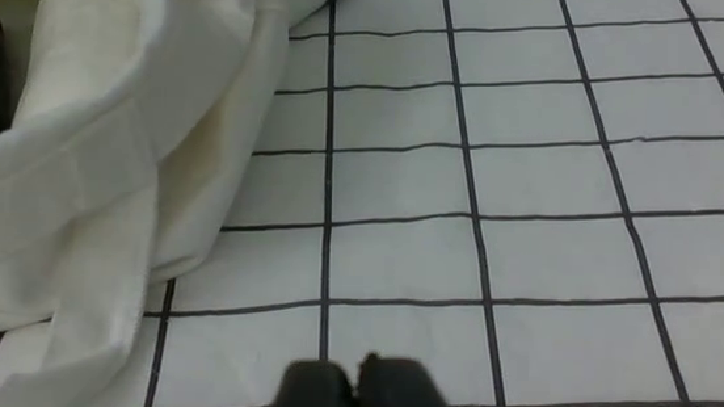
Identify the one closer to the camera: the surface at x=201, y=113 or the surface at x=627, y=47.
The surface at x=201, y=113.
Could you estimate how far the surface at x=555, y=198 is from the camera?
Looks like 15.5 inches.
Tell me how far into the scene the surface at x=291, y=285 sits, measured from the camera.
It's 14.5 inches away.
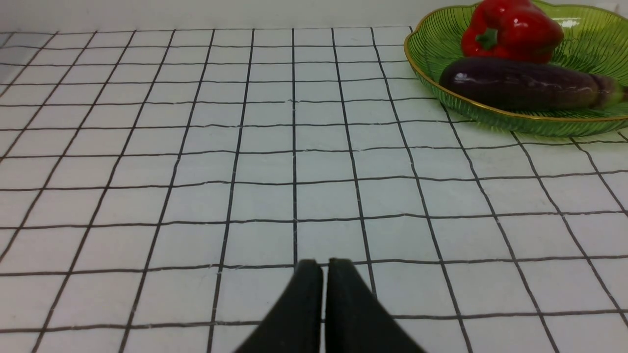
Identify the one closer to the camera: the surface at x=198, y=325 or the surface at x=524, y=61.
The surface at x=198, y=325.
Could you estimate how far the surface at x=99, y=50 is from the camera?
Looks like 20.4 inches.
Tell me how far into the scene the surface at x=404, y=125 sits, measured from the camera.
It's 16.6 inches away.
